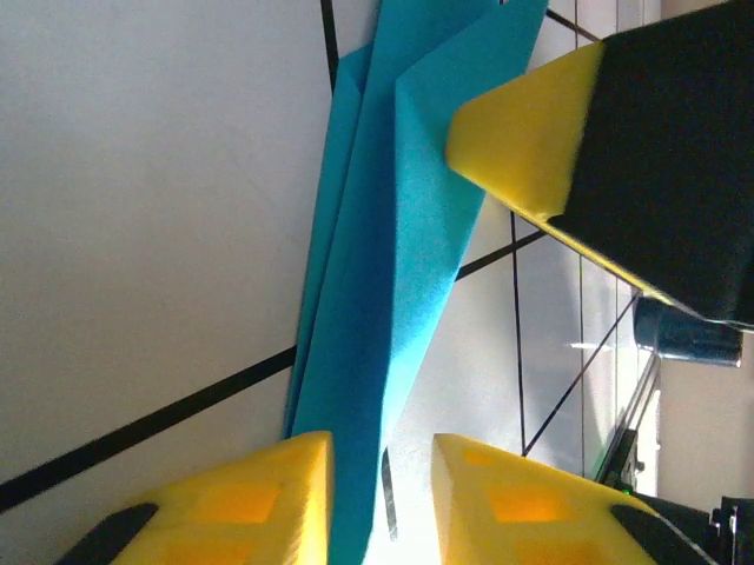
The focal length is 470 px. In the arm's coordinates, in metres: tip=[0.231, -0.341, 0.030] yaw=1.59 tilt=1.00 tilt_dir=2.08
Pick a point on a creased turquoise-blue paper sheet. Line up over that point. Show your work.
Creased turquoise-blue paper sheet: pixel (402, 212)
Spot straight below the gripper: (315, 434)
Offset right in the picture ≈ 0.021 m
Offset up in the picture ≈ 0.051 m
Picture right, in the arm's axes = (cos(yaw), sin(yaw)) = (cos(1.59), sin(1.59)) = (-0.019, 1.000)
Picture up, in the arm's axes = (-sin(yaw), cos(yaw)) = (-1.000, -0.019)
Move = offset right × picture right + offset up × picture up = 0.021 × (-0.019, 1.000) + 0.051 × (-1.000, -0.019) = (-0.051, 0.020) m
New position = tip + move = (0.231, -0.341) + (-0.051, 0.020) = (0.180, -0.321) m
Length of the move = √((-0.051)² + 0.020²) = 0.055 m
Already lined up (within 0.02 m)? 0.055 ≥ 0.02, so no
